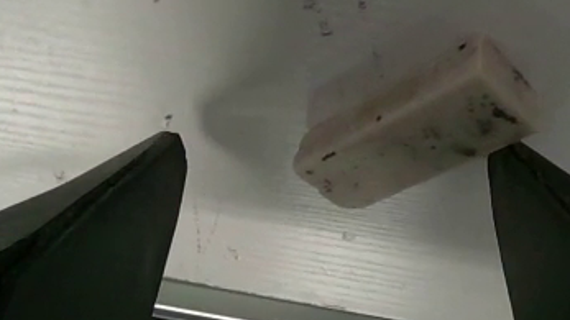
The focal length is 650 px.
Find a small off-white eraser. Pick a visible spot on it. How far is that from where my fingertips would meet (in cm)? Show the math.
Where the fingertips would meet: at (336, 147), depth ~ 14.9 cm
Small off-white eraser: at (467, 105), depth ~ 12.6 cm
Ahead = object depth - fingertip depth = 12.6 - 14.9 = -2.3 cm
Right of the fingertips ~ 2.7 cm
Down from the fingertips ~ -1.1 cm
Distance = sqrt(ahead**2 + right**2 + down**2) = sqrt((-2.3)**2 + 2.7**2 + (-1.1)**2) = 3.7 cm
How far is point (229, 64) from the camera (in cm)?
14.4
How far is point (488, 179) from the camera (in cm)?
15.7
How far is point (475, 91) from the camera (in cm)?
12.4
